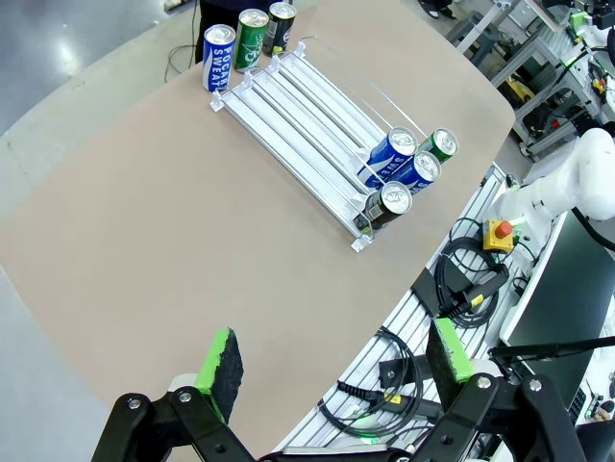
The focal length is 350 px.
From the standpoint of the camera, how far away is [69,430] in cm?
95.6

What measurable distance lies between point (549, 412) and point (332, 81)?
0.718 meters

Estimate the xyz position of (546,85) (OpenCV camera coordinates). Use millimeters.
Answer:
(1652, -1028, 1844)

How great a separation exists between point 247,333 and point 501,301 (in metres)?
0.698

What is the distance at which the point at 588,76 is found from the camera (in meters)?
1.498

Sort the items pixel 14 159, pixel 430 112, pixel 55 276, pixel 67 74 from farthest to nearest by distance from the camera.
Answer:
pixel 67 74 → pixel 14 159 → pixel 430 112 → pixel 55 276

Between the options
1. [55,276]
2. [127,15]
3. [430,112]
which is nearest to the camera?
[55,276]

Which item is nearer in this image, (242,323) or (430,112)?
(242,323)

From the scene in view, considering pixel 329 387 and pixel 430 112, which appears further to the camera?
pixel 430 112

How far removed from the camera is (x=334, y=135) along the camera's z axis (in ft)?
2.115

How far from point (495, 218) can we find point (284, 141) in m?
0.654

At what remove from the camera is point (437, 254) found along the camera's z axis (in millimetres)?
810

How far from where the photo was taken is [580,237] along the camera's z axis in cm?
91.2

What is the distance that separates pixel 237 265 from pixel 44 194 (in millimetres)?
365

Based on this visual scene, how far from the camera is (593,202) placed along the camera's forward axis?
1.892 feet

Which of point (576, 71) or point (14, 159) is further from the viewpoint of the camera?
point (576, 71)

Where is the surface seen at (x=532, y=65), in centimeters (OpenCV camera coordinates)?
(169.6, -126.3, 200.8)

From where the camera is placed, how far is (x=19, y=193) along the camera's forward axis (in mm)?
1217

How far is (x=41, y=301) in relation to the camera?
434mm

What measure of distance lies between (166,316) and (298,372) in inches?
8.71

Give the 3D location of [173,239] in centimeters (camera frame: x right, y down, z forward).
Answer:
(-21.0, 0.8, 52.1)

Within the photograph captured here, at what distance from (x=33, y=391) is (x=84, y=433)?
264 millimetres

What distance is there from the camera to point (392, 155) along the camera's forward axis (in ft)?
1.713
